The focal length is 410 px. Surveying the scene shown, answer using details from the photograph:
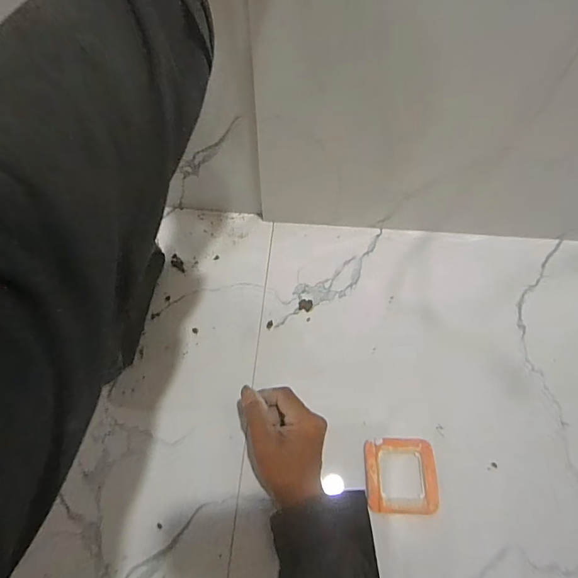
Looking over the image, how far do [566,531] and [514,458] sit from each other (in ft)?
0.276

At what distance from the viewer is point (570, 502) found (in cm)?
46.5

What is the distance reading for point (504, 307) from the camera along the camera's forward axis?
57.4 cm

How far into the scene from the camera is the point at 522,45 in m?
0.366

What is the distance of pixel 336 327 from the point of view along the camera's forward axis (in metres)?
0.557

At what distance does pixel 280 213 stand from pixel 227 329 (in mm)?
188

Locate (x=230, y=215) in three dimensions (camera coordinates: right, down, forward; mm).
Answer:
(-91, -115, 636)

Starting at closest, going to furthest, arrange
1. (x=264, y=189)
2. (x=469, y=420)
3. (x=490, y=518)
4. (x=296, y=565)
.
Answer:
(x=296, y=565) < (x=490, y=518) < (x=469, y=420) < (x=264, y=189)

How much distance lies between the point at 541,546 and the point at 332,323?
335mm

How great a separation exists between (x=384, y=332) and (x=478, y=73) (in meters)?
0.315

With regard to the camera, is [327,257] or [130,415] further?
[327,257]

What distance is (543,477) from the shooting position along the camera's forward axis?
1.562 ft

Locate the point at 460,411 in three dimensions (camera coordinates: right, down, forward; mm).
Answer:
(214, 153, 510)

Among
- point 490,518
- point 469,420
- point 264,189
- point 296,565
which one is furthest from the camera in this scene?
point 264,189

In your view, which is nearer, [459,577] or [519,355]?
[459,577]

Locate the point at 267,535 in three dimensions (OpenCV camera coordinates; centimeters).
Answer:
(-2.4, 26.8, 44.5)

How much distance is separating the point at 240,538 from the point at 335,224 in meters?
0.428

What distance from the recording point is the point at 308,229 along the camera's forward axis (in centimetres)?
62.8

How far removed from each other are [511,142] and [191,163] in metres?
0.393

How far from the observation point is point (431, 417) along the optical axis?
19.95 inches

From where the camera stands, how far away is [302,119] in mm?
461

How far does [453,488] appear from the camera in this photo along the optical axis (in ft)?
1.537

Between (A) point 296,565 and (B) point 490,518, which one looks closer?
(A) point 296,565
